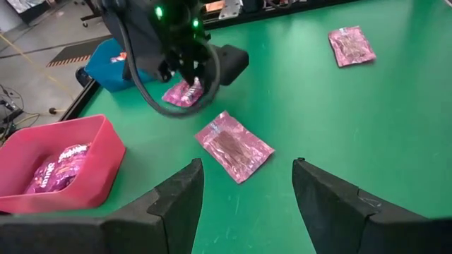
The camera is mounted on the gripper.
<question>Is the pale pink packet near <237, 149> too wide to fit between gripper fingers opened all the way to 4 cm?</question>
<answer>Yes</answer>
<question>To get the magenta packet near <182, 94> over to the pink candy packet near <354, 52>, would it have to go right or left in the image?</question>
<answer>Right</answer>
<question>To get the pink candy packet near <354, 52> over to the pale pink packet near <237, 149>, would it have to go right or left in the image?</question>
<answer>Left</answer>
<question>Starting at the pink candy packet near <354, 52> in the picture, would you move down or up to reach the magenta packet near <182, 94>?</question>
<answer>Down</answer>
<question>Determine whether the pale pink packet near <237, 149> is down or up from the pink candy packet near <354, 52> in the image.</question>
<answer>Down</answer>
